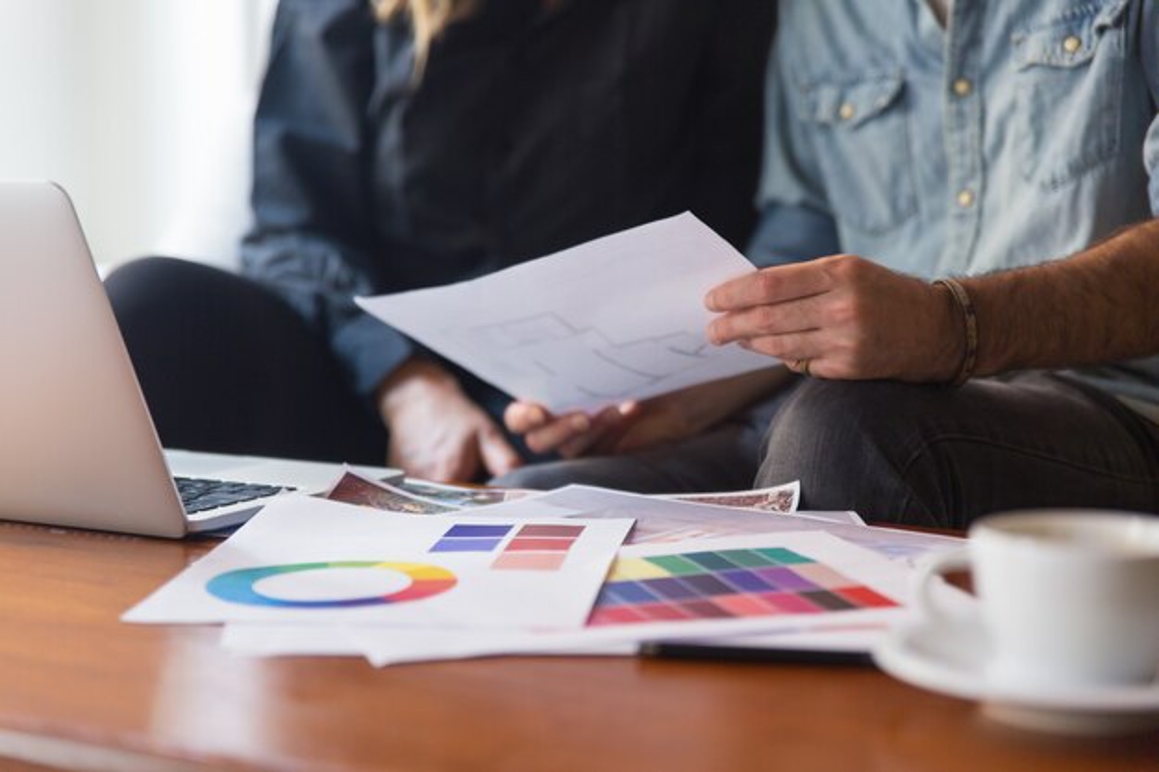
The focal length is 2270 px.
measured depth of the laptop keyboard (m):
1.5
